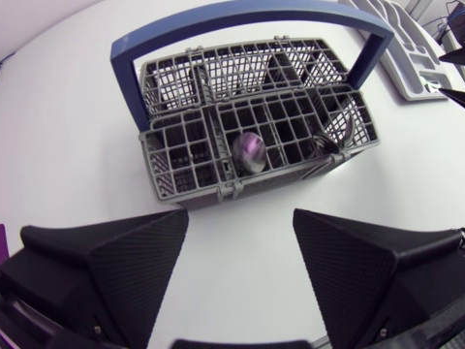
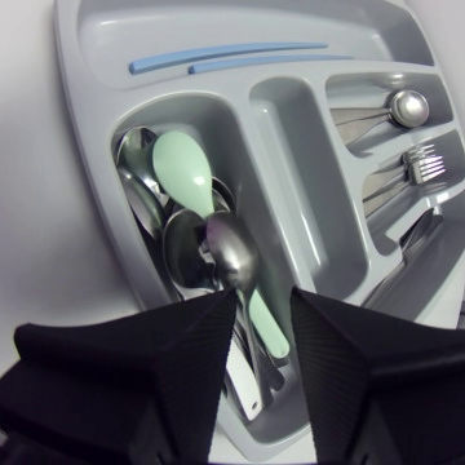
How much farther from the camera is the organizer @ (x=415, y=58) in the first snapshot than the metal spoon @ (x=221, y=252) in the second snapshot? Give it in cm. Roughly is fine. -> 26
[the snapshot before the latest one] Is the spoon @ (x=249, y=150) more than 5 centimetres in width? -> Nope
